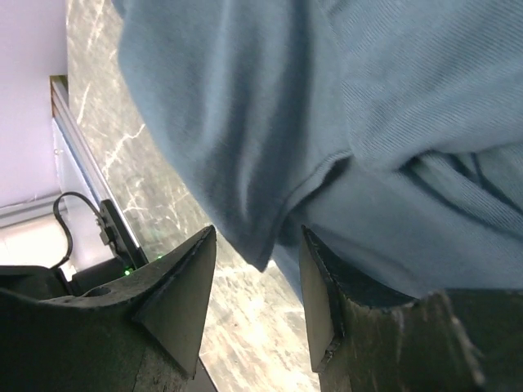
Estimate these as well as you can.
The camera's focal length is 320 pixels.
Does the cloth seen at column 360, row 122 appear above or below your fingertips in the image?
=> The cloth seen at column 360, row 122 appears above the fingertips in the image.
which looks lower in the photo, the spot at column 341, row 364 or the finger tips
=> In the photo, the spot at column 341, row 364 appears lower than the finger tips.
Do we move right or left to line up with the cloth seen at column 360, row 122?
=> It's right for the cloth seen at column 360, row 122.
